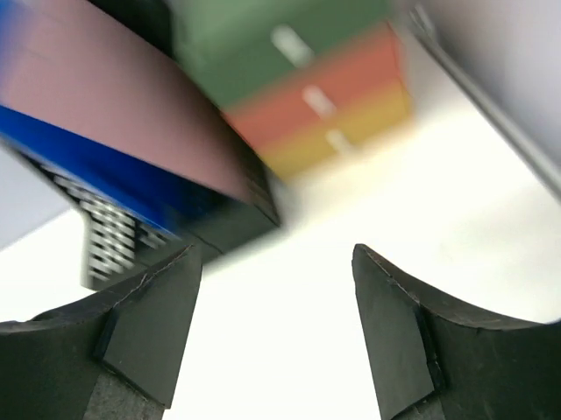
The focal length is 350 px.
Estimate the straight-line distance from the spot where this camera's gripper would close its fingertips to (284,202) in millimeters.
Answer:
311

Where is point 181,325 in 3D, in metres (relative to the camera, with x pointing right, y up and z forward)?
(-0.038, -0.041, 0.121)

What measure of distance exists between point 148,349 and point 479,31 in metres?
0.494

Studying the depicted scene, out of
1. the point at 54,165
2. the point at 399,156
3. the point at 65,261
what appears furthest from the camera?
the point at 65,261

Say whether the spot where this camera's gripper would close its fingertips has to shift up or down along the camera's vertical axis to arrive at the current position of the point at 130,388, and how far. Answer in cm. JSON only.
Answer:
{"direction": "down", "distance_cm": 2.6}

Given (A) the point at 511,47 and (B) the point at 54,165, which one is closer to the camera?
(B) the point at 54,165

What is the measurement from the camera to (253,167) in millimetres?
452

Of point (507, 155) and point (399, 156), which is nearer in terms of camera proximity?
point (507, 155)

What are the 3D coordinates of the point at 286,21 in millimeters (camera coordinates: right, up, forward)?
(-1, 158, 290)

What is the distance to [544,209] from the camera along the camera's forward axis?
0.327m

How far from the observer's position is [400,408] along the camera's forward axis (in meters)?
0.088

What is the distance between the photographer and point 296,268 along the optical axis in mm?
408

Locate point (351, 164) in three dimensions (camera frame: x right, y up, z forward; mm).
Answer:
(82, 55, 441)

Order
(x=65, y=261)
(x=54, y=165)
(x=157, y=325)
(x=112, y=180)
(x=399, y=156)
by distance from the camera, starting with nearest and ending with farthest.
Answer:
(x=157, y=325) < (x=54, y=165) < (x=112, y=180) < (x=399, y=156) < (x=65, y=261)

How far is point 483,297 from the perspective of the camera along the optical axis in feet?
1.034

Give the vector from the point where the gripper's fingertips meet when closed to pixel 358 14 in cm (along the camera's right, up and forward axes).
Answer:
(6.6, 18.7, 14.8)

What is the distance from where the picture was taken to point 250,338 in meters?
0.392

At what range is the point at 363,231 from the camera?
39.4cm

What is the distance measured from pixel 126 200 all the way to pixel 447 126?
0.376 metres

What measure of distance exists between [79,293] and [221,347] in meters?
0.294

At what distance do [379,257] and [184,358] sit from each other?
1.216 ft

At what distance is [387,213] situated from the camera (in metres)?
0.391

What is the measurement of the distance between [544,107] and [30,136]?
0.502 m

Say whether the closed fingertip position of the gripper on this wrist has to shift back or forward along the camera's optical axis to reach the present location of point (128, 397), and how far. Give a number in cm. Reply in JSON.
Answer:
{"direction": "back", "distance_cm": 6.6}

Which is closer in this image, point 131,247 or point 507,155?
point 507,155

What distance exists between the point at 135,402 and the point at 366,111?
0.368 metres

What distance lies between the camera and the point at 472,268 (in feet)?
1.082
